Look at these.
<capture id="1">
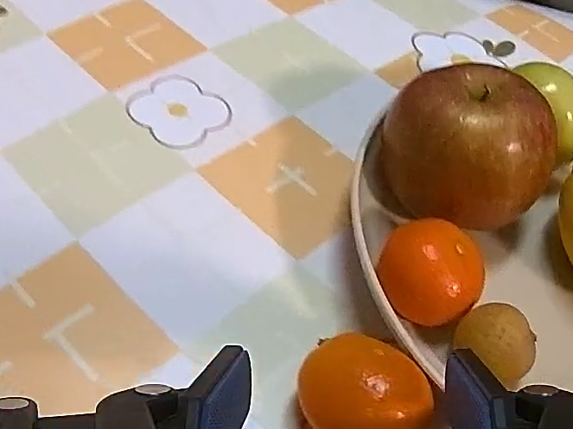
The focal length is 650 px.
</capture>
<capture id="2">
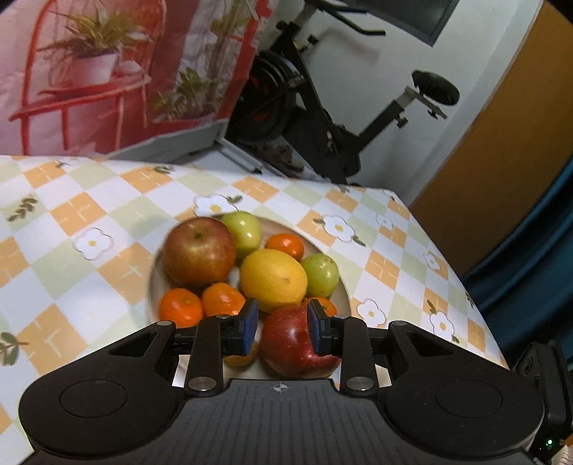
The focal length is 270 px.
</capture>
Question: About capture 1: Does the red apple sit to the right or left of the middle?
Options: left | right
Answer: right

